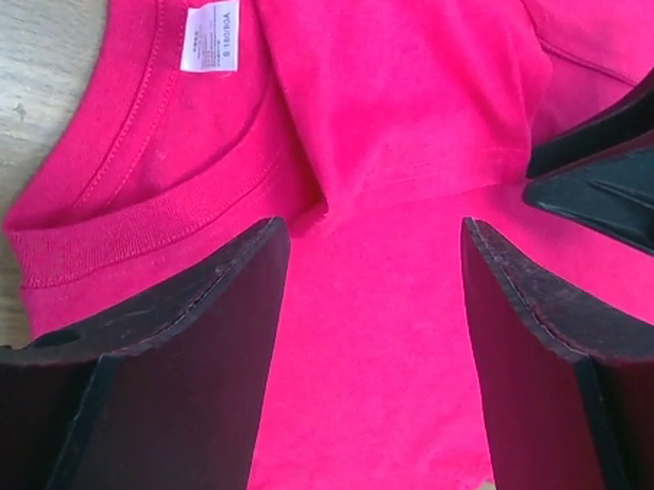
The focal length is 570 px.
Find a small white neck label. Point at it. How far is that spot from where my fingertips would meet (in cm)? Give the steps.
Where the fingertips would meet: pixel (374, 229), depth ≈ 14.9 cm
Small white neck label: pixel (209, 36), depth ≈ 20.6 cm
Forward = object depth - fingertip depth = 20.6 - 14.9 = 5.7 cm
Right of the fingertips ≈ -6.2 cm
Down from the fingertips ≈ -6.4 cm
Straight-line distance = sqrt(forward^2 + right^2 + down^2) = sqrt(5.7^2 + (-6.2)^2 + (-6.4)^2) = 10.6 cm
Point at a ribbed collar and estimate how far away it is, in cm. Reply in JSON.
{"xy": [145, 117], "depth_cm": 21.1}
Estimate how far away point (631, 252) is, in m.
0.443
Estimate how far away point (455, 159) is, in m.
0.305
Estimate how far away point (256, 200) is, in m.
0.242
